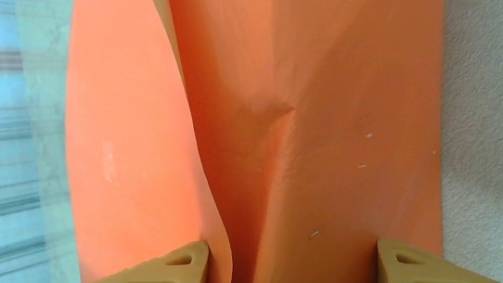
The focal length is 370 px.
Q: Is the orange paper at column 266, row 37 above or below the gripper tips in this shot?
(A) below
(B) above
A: (B) above
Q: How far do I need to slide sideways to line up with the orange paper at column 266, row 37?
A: 0.006 m left
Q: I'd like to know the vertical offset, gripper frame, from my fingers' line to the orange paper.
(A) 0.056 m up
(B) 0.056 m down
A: (A) 0.056 m up
